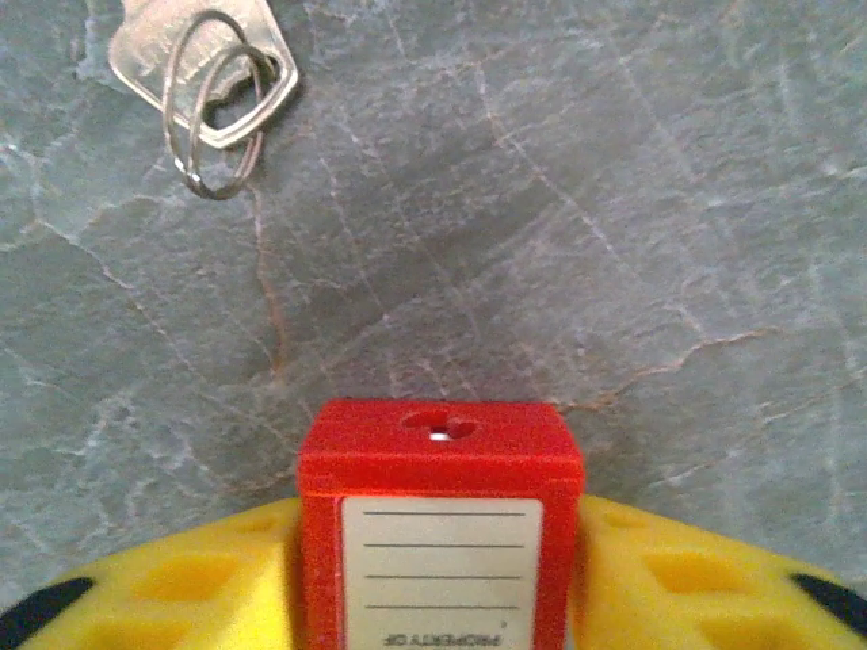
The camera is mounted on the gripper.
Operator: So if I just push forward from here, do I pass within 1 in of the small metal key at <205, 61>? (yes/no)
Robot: no
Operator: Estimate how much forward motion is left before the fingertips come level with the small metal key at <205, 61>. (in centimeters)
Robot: 1.6 cm
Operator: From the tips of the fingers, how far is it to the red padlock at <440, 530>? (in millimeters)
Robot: 22 mm
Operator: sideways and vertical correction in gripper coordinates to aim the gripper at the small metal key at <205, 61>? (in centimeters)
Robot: 3.4 cm to the left, 7.3 cm up
